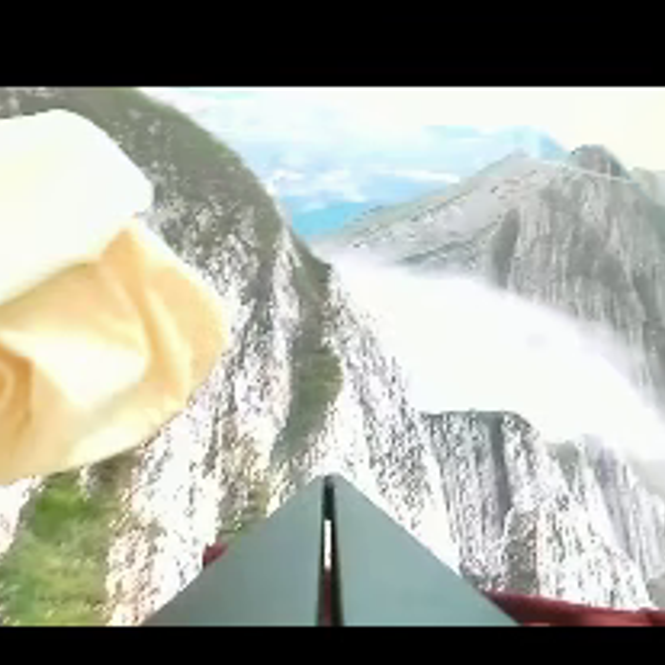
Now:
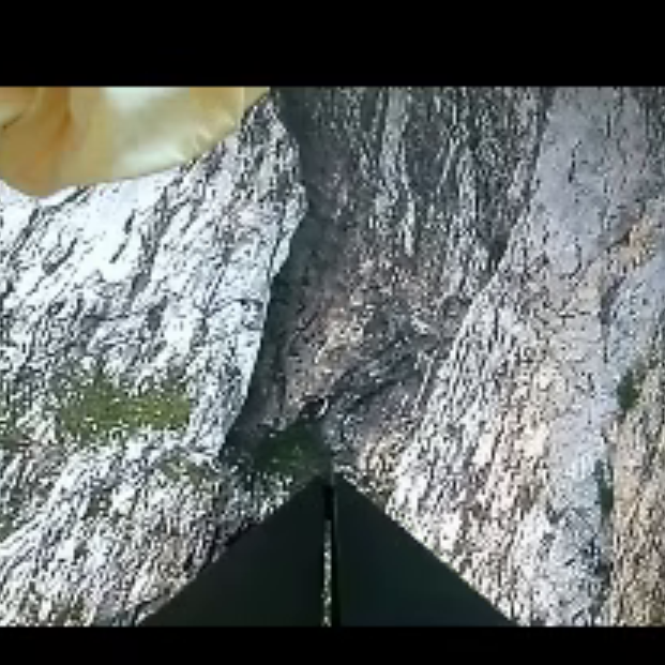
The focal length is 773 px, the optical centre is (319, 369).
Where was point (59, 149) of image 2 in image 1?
[22, 445]
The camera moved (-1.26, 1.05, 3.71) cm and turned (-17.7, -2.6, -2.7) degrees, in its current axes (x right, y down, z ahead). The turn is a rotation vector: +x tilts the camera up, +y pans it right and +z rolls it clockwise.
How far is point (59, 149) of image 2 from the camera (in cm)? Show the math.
Same point in image 1: (22, 445)
Lens distortion: small
Without the rotation = (22, 445) rotated by (17.7, 2.6, 2.7) degrees = (59, 191)
Shift in y = 191 − 149 = 42 px
Pixels from centre = 191 − 369 = -178 px
Depth = (focal length × move down − pixels from centre × move ahead) / shift = (773 × 1.05 − (-178) × 3.71) / 42 = (811.65 − (-660.38)) / 42 = 1472.03 / 42 = 35.0 cm
